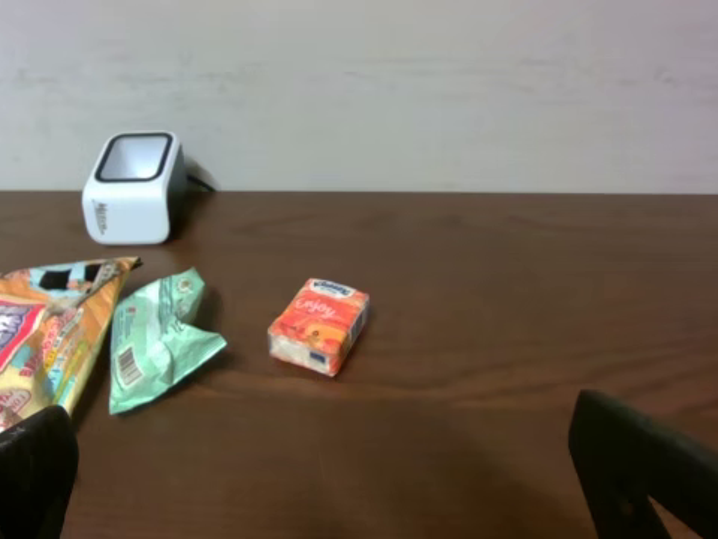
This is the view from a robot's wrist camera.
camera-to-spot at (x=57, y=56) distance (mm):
523
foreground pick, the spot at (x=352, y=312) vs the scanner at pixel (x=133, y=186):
spot at (x=352, y=312)
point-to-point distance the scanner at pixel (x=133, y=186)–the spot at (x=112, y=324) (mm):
179
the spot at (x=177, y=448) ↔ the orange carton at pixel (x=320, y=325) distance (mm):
118
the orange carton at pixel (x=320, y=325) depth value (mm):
332
